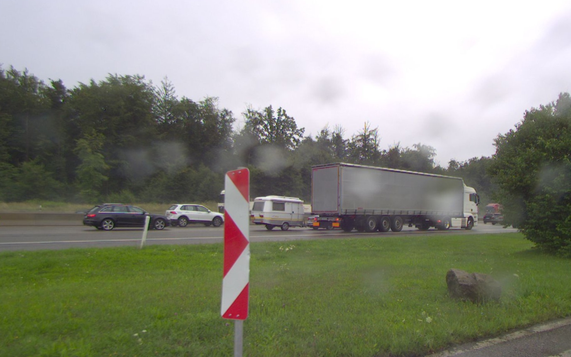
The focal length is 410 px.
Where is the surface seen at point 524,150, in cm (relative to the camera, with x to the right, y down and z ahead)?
(757, -88, 1230)

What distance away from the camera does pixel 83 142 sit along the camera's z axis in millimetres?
69280

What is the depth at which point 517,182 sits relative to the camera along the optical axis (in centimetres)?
1271

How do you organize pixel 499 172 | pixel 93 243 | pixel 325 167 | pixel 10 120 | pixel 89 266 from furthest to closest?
1. pixel 10 120
2. pixel 325 167
3. pixel 499 172
4. pixel 93 243
5. pixel 89 266

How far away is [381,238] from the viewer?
17.7 m

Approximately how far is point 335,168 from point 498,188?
11.0 meters

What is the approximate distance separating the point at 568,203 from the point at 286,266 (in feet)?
30.4

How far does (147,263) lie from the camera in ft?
34.3

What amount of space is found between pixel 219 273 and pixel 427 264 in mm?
4810

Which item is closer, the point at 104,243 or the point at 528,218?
the point at 104,243

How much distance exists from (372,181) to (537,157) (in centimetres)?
1350

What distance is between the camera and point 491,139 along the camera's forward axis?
581 inches

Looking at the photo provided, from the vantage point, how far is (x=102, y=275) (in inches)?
355

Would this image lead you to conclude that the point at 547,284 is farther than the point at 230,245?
Yes

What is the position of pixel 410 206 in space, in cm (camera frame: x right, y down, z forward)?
(875, 190, 2769)

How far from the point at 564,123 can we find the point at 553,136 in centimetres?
45

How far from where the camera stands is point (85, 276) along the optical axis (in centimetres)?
908

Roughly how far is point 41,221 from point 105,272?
874 inches

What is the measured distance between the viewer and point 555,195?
1204cm

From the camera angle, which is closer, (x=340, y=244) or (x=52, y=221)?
(x=340, y=244)

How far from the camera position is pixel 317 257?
11.5m

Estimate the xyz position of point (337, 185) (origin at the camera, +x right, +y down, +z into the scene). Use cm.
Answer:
(306, 40, 2374)

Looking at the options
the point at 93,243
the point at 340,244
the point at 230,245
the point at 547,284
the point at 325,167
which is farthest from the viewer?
the point at 325,167
